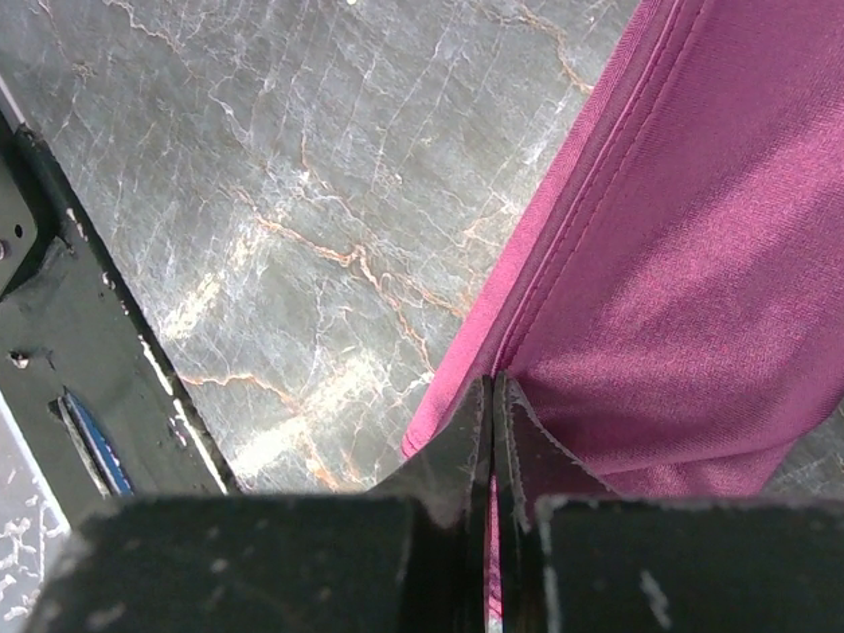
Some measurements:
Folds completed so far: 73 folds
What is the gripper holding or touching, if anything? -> A piece of pinkish-purple fabric
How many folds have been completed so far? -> 73 folds
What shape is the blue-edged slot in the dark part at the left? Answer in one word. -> Elongated
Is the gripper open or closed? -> The gripper is closed, with its two fingertips together.
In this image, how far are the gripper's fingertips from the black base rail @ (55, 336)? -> roughly 24 centimetres
